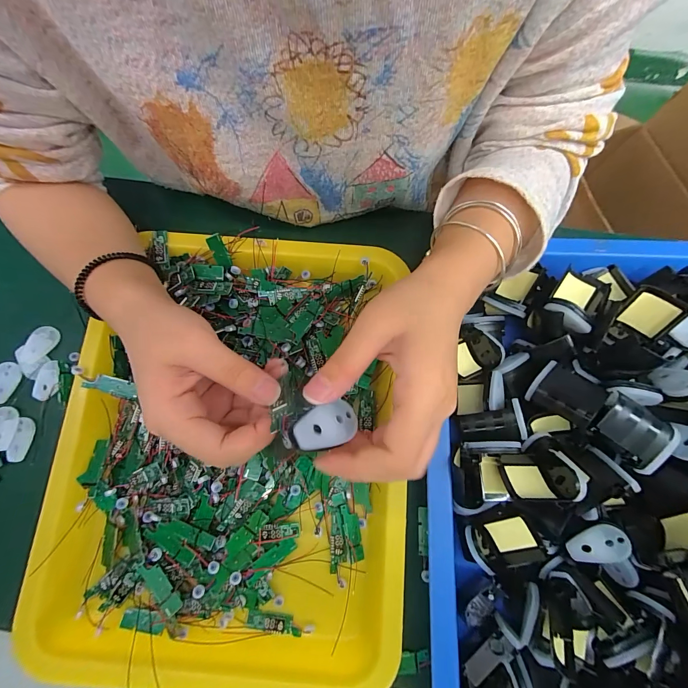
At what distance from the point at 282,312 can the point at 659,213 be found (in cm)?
93.6

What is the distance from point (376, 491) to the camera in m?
0.247

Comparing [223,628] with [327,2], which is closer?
[327,2]

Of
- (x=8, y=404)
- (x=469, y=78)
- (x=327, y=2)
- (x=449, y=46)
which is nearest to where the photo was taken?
(x=327, y=2)

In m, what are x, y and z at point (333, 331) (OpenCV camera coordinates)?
(-0.010, -0.011, 0.277)

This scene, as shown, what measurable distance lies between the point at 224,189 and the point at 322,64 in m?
0.110

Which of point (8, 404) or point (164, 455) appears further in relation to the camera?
point (8, 404)

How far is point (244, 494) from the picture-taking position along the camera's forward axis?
0.240m

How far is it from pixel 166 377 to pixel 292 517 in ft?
0.498

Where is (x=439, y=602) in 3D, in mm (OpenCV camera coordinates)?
(62, 170, 207)

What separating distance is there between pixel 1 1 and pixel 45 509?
0.958 ft

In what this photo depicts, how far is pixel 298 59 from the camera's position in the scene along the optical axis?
17.9cm

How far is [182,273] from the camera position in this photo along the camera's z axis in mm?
275

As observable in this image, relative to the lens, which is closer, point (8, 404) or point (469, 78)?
point (469, 78)

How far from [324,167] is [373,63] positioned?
67 mm

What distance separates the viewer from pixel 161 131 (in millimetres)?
207

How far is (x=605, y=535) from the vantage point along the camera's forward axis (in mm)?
213

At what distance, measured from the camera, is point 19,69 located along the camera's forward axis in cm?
17.3

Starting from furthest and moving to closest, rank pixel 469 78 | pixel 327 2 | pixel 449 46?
pixel 469 78, pixel 449 46, pixel 327 2

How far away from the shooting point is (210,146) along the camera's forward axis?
0.705 feet

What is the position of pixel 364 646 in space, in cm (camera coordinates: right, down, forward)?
(1.4, 20.9, 21.5)

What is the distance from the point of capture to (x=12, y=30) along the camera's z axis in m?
0.159

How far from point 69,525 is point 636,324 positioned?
0.441 m
